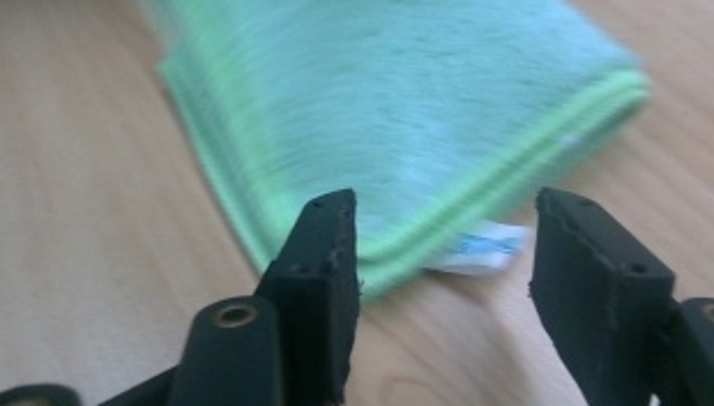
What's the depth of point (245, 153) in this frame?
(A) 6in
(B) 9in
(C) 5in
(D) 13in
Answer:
(A) 6in
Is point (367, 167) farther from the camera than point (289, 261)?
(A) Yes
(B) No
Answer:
(A) Yes
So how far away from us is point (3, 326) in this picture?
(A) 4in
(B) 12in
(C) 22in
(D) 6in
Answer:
(D) 6in
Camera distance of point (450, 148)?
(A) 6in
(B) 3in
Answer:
(A) 6in
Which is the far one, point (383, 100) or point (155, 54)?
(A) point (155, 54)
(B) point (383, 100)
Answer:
(A) point (155, 54)
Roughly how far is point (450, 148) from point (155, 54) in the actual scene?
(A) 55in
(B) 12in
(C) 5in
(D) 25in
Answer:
(C) 5in
